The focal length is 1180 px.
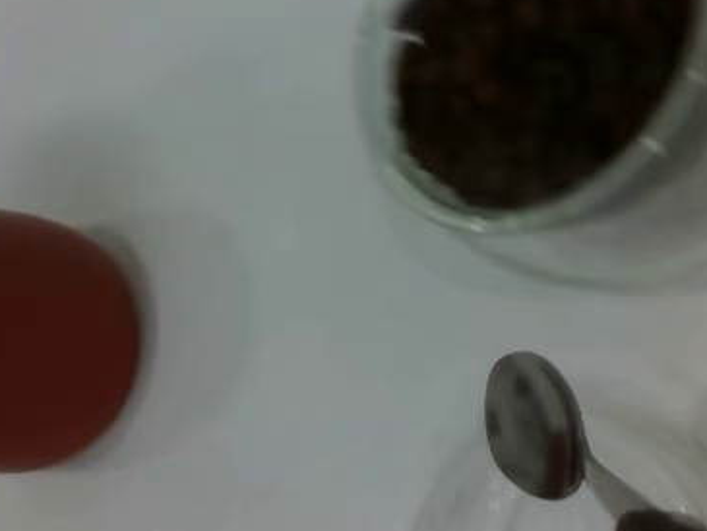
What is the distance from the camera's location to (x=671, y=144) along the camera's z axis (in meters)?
0.251

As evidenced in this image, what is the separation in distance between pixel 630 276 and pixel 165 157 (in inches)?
7.31

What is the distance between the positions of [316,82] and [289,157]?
2.7cm

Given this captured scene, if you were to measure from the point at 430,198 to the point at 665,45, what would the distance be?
58 mm

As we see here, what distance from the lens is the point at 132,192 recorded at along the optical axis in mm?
437

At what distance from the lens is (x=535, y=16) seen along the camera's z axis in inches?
10.47

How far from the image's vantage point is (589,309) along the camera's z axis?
0.324m

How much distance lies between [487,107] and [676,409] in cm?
9.6

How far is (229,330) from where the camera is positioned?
1.303 feet

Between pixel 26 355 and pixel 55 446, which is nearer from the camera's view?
pixel 26 355

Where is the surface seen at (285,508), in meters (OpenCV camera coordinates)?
(-0.021, 0.077, 0.370)

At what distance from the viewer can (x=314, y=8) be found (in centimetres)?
40.4

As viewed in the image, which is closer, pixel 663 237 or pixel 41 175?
pixel 663 237

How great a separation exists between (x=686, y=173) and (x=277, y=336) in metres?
0.140

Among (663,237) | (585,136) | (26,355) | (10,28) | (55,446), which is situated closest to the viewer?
(585,136)

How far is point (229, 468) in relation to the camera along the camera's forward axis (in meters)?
0.386

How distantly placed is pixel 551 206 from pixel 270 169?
0.169m

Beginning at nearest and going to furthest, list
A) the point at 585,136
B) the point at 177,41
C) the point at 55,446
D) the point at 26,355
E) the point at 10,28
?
1. the point at 585,136
2. the point at 26,355
3. the point at 55,446
4. the point at 177,41
5. the point at 10,28

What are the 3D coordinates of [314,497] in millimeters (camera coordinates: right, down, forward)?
(-12, 72, 364)

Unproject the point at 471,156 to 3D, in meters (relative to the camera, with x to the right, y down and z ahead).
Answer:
(0.026, -0.025, 0.267)

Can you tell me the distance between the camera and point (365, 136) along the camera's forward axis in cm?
38.1

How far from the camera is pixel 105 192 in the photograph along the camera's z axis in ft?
1.463
